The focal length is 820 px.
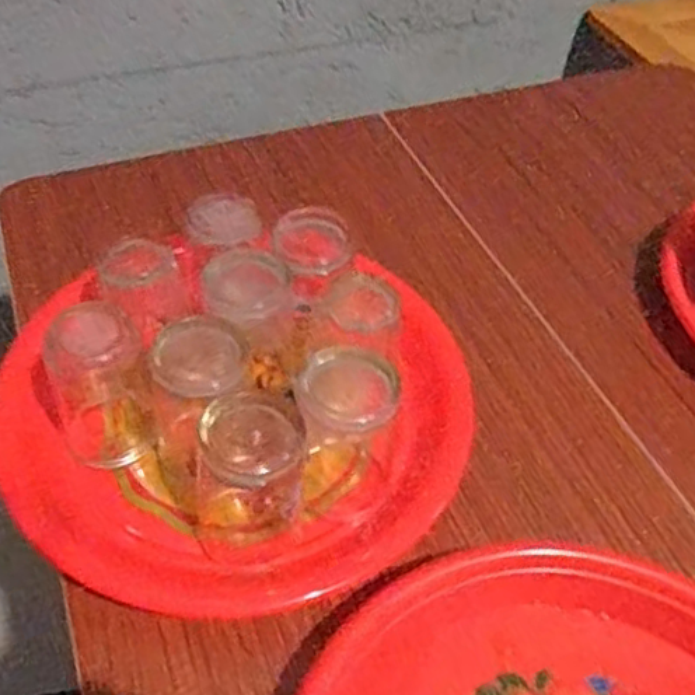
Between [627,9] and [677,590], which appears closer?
[677,590]

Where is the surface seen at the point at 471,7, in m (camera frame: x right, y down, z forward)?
(0.140, -0.383, 0.903)

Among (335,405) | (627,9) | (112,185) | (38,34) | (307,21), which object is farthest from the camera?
(627,9)

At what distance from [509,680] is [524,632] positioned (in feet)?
0.076

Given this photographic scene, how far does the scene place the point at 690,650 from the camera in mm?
394

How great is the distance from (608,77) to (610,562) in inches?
19.49

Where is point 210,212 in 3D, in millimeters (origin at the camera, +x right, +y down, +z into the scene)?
(-80, -79, 469)

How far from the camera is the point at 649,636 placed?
1.311 ft

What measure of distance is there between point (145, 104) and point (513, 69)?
44.7 centimetres

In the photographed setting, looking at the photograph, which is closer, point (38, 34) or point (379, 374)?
point (379, 374)

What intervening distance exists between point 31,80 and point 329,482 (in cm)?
55.5

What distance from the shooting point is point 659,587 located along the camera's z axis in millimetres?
403

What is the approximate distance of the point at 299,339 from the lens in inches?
16.48

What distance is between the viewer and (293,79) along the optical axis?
2.853ft

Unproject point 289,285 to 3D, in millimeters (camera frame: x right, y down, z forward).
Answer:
(-32, -35, 446)

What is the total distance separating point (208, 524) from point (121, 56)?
0.542m

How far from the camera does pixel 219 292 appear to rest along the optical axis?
430mm

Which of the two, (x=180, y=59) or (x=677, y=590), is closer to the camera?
(x=677, y=590)

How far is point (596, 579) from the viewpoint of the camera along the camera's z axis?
40.9cm

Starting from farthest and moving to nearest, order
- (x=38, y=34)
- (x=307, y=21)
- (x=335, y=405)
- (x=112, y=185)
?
(x=307, y=21)
(x=38, y=34)
(x=112, y=185)
(x=335, y=405)

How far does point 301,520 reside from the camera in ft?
1.429

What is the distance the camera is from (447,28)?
2.985 ft

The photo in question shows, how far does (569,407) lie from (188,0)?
53.5cm
